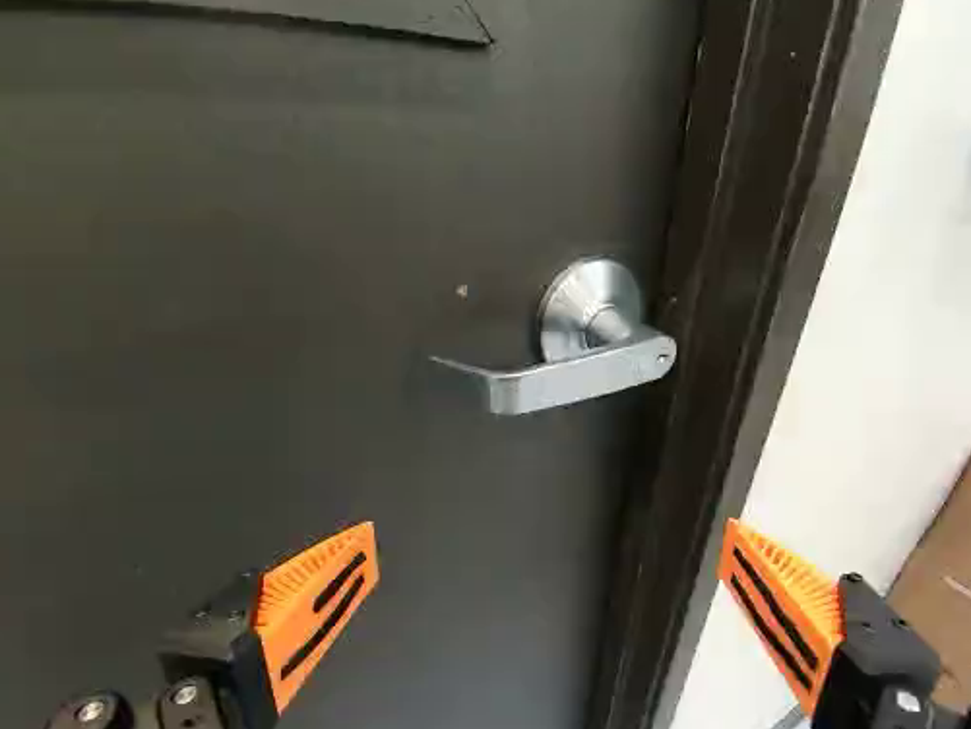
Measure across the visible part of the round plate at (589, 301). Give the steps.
Physical size ≈ 7.4 cm
Opposite edges: (539, 330), (632, 278)
Size in the image = √((632 − 539)² + (330 − 278)²) = 107 px
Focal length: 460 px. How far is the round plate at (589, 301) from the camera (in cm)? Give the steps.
Depth = focal length × physical size / size in the image = 460 × 7.4 / 107 = 31.8 cm
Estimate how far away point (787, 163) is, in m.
0.252
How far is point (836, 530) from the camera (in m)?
0.571
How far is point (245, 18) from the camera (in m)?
0.169
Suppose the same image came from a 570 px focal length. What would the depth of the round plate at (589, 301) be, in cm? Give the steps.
Depth = focal length × physical size / size in the image = 570 × 7.4 / 107 = 39.4 cm
